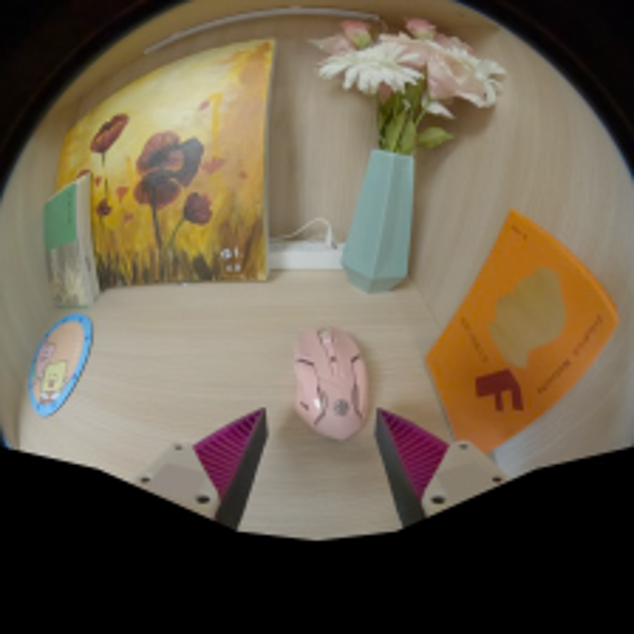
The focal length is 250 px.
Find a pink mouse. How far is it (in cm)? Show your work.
Position in the image: (332, 372)
Edges: (298, 384), (366, 384)
Apparent span = 366 - 298 = 68 px
True span ≈ 5.9 cm
Distance = focal length × true span / apparent span = 250 × 5.9 / 68 = 21.7 cm
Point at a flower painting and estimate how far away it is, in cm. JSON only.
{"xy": [174, 157], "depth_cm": 24.1}
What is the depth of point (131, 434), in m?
0.169
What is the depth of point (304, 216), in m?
0.400
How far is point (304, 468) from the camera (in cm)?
17.6
